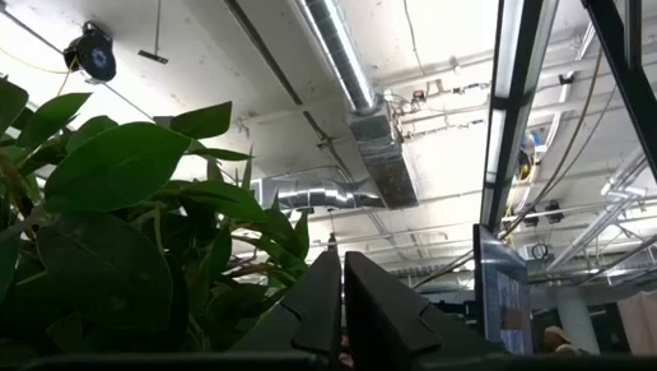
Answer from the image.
(1) the camera and pixel (168, 270) less than 0.2 metres apart? Write 1 for yes and 0 for no.
Solution: 1
(2) From the camera, how far is pixel (187, 49), in m?
Solution: 2.7
(3) What is the distance between the camera and pixel (99, 54), in m?
Solution: 2.5
(4) Which object lies further away from the lens, pixel (483, 254) or pixel (411, 100)?
Solution: pixel (411, 100)
